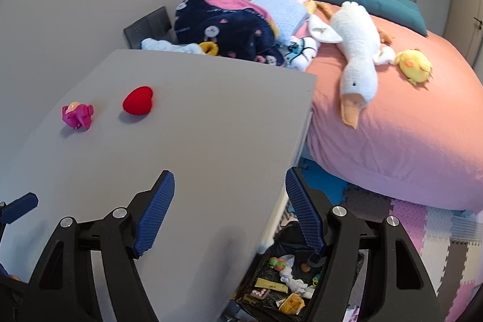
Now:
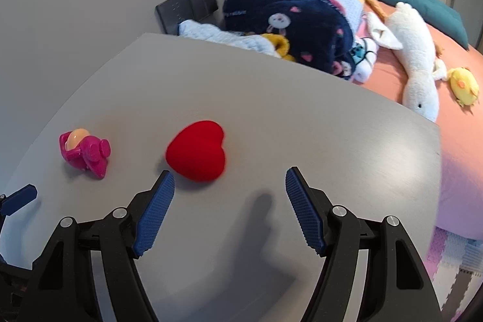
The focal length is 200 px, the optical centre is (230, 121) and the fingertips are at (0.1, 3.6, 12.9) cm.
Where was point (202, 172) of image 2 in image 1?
[139, 109]
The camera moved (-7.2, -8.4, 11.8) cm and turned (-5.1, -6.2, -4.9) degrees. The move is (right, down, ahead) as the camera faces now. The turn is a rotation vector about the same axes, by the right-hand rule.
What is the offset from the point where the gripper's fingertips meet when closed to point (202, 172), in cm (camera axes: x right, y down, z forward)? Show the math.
Same point in image 1: (139, 109)
Lens distortion: small
With the camera's turn undone = (139, 109) rotated by (5.1, 6.2, 4.9) degrees = (165, 85)
Parallax in y = 85 - 172 = -87 px
Pixels from centre = 85 - 121 = -36 px
Depth = (focal length · move down - pixels from centre · move ahead) / parallax = (200 · (-8.4) - (-36) · 11.8) / (-87) = (-1680 - (-424.8)) / (-87) = -1255.2 / (-87) = 14.4 cm
Right of the camera = (x - centre x) · depth / focal length = (202 - 230) · 14.4 / 200 = -2.0 cm
Down from the camera = (y - centre y) · depth / focal length = (172 - 121) · 14.4 / 200 = 3.7 cm
From the fingertips = (right, down, depth) - fingertips = (-2.0, 3.7, 14.4) - (0.1, 3.6, 12.9) = (-2.1, 0.1, 1.5) cm
Would the fingertips close on that exact spot? maybe
